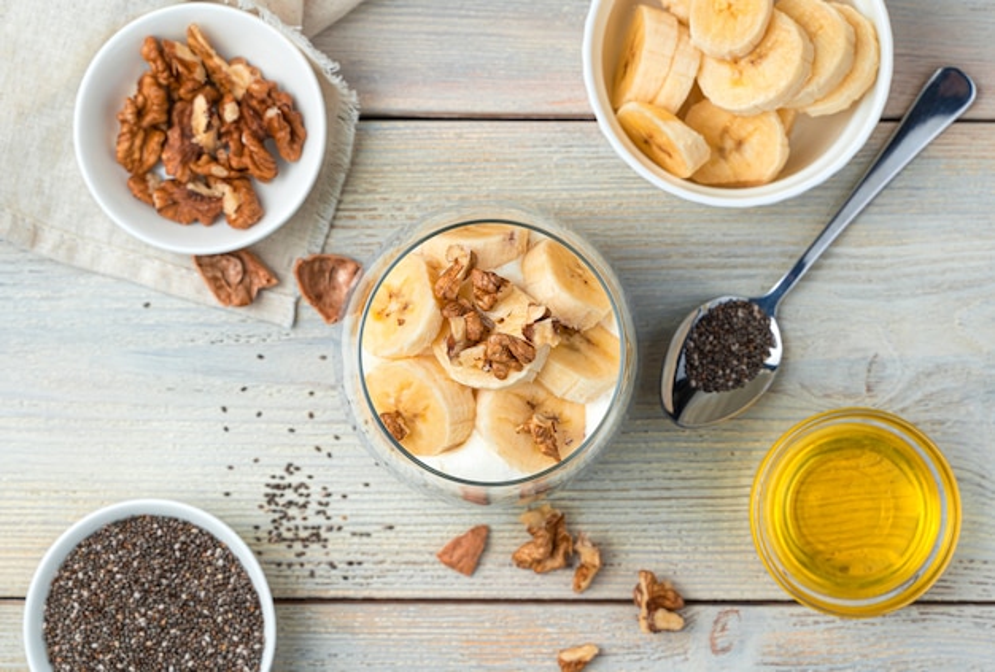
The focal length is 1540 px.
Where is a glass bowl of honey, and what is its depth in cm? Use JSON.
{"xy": [855, 512], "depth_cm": 50.7}
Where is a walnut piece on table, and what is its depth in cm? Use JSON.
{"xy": [234, 277], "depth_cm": 50.3}
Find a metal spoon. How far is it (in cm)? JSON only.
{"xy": [873, 181], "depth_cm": 50.1}
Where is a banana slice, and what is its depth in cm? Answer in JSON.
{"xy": [483, 358], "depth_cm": 44.0}
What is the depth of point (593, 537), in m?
0.511
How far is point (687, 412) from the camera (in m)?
0.500
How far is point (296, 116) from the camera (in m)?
0.495
